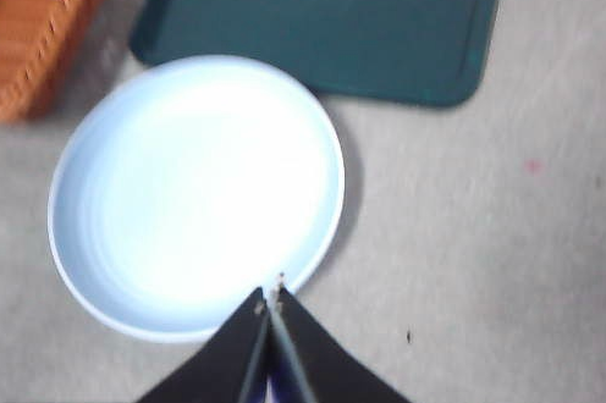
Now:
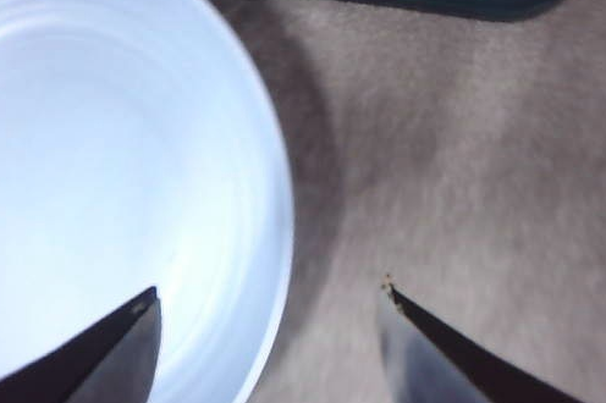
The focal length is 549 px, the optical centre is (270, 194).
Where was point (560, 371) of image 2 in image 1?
[477, 270]
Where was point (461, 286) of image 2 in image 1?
[425, 231]
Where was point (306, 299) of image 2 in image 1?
[343, 241]
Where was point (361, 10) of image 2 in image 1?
[372, 108]
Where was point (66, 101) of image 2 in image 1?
[214, 146]
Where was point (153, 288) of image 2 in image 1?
on the gripper
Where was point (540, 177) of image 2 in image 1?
[460, 180]
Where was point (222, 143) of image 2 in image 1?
[300, 165]
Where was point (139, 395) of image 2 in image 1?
on the gripper
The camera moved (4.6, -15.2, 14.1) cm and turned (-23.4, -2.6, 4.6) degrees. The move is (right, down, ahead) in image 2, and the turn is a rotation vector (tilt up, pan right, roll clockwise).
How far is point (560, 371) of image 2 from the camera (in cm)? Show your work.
Same point in image 1: (477, 270)
Lens distortion: small
With the camera's turn undone = (477, 270) rotated by (23.4, 2.6, -4.6) degrees = (510, 22)
Parallax in y = 22 - 371 = -349 px
Pixels from centre = 22 - 194 = -172 px
Depth = (focal length * move down - pixels from centre * move ahead) / parallax = (549 * (-15.2) - (-172) * 14.1) / (-349) = (-8344.8 - (-2425.2)) / (-349) = -5919.6 / (-349) = 17.0 cm
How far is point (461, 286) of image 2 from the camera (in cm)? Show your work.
Same point in image 1: (425, 231)
Lens distortion: small
With the camera's turn undone = (425, 231) rotated by (23.4, 2.6, -4.6) degrees = (457, -17)
Parallax in y = -17 - 286 = -303 px
Pixels from centre = -17 - 194 = -211 px
Depth = (focal length * move down - pixels from centre * move ahead) / parallax = (549 * (-15.2) - (-211) * 14.1) / (-303) = (-8344.8 - (-2975.1)) / (-303) = -5369.7 / (-303) = 17.7 cm
